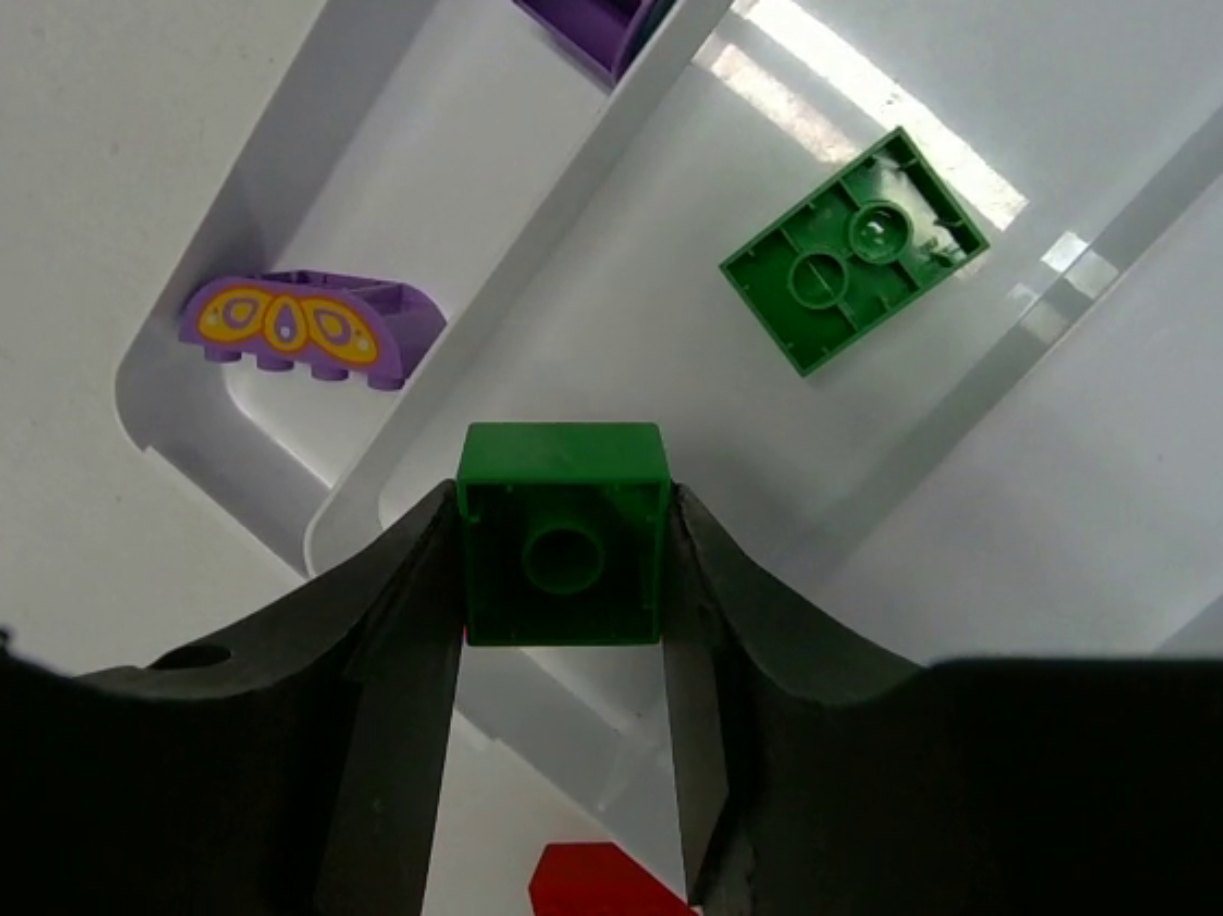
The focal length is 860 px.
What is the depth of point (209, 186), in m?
0.25
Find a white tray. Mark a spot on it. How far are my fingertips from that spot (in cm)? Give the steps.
Where the fingertips would meet: pixel (567, 501), depth ≈ 14.9 cm
White tray: pixel (1078, 40), depth ≈ 18.5 cm
Forward = object depth - fingertip depth = 18.5 - 14.9 = 3.6 cm
Right of the fingertips ≈ 11.0 cm
Down from the fingertips ≈ -9.7 cm
Straight-line distance = sqrt(forward^2 + right^2 + down^2) = sqrt(3.6^2 + 11.0^2 + (-9.7)^2) = 15.1 cm
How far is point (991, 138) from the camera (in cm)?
19.3
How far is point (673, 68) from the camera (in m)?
0.20
